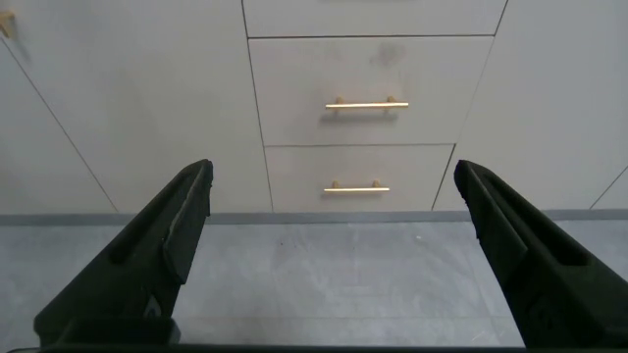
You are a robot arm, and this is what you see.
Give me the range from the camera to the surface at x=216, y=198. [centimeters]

83.7 centimeters.

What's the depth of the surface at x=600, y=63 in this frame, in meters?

0.590 meters.

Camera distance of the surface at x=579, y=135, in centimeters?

70.5 centimeters.

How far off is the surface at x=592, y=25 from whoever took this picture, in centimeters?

54.2 centimeters.

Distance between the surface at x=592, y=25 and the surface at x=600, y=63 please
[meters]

0.089 meters.

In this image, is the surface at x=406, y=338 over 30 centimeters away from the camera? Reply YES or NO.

YES.

